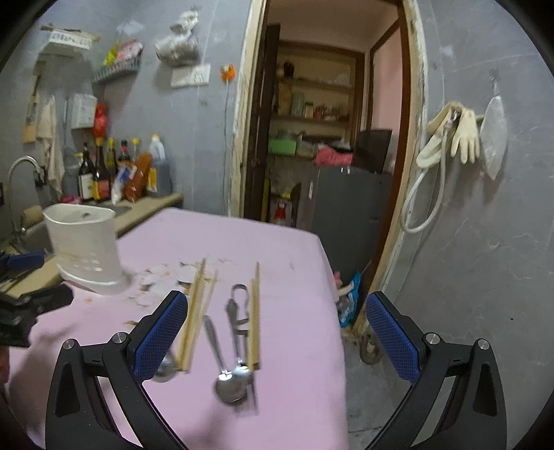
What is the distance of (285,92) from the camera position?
1730mm

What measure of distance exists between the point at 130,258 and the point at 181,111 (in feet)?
2.10

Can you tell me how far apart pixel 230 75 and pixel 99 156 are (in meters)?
0.61

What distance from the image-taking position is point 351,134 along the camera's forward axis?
176.0cm

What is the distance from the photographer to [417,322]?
2.308ft

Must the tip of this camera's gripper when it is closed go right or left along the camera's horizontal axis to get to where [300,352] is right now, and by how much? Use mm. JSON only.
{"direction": "right", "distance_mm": 30}

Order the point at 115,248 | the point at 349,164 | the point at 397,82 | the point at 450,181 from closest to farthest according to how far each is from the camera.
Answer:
the point at 115,248, the point at 450,181, the point at 397,82, the point at 349,164

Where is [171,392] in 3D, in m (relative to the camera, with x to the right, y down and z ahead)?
(-0.106, 0.166, 0.153)

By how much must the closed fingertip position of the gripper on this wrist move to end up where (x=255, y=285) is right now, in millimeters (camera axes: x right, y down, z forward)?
(-32, 52, 214)

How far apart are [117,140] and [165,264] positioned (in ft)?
2.74

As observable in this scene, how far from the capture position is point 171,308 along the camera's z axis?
0.09 metres

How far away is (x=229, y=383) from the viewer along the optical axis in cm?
17.4

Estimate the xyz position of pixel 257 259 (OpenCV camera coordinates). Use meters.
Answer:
(-0.034, 0.057, 0.422)

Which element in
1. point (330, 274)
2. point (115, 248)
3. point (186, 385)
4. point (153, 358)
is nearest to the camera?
point (153, 358)

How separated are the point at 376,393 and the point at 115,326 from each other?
3.518ft

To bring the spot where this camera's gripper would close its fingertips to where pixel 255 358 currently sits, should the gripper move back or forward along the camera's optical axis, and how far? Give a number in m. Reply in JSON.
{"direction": "forward", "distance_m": 0.070}

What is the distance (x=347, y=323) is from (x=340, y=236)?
1.780 feet

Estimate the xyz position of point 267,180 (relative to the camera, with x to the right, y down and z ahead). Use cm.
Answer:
(-6.9, -45.8, 190.2)

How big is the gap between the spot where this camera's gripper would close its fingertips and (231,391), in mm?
133

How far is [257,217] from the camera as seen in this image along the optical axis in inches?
65.67

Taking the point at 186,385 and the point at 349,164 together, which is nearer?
the point at 186,385

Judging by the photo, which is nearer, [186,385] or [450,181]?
[186,385]

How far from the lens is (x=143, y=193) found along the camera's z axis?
73.9cm

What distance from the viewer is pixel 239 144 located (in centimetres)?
75.7

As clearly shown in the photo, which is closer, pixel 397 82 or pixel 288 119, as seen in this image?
pixel 397 82

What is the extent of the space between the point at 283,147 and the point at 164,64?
1.32 m

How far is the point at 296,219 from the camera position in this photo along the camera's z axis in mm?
1697
